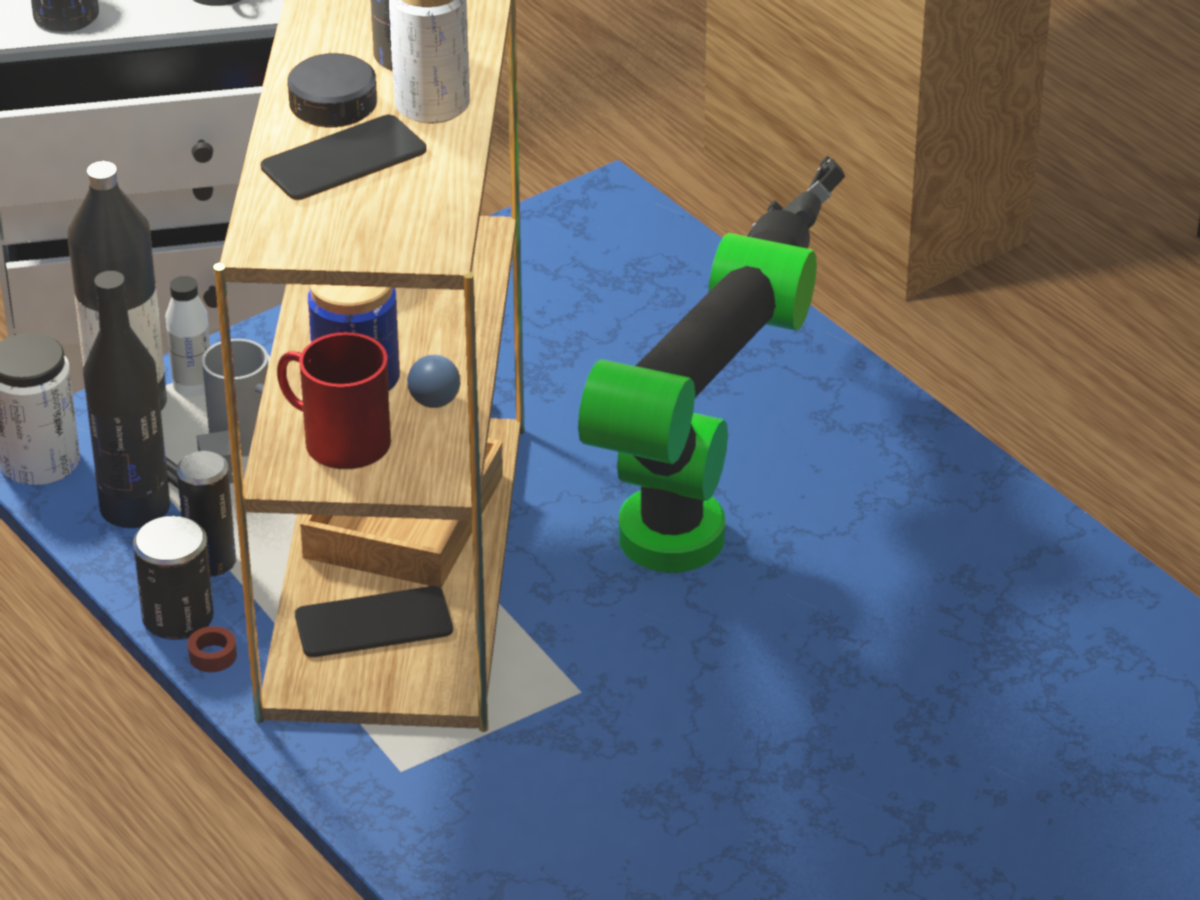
The estimated depth of the ball @ column 433, row 381 from the camera is 3.4 m.
In this image, the depth of the phone @ column 373, row 621 is roughly 3.6 m.
As far as I can tell, point column 306, row 64 is 3.3 m from the camera.
From the viewpoint of this photo, the can @ column 209, row 505 is 3.6 m away.
The straight-line distance between the ball @ column 433, row 381 and point column 264, row 702 is 0.4 m.
The distance from the camera to point column 264, row 702 is 3.5 m.
Between point column 942, row 54 and point column 709, row 523, the one lying at greater depth is point column 942, row 54.
The z-distance from the camera to point column 178, row 361 is 3.9 m.
